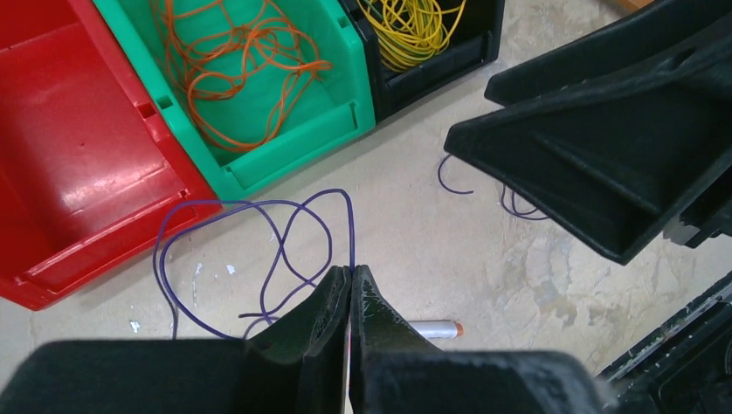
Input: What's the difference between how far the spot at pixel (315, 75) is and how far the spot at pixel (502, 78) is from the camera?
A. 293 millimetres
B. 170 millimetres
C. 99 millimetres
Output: C
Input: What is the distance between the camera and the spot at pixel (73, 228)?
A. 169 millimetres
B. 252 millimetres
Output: B
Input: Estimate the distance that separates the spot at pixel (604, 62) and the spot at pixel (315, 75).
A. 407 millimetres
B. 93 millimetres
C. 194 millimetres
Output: C
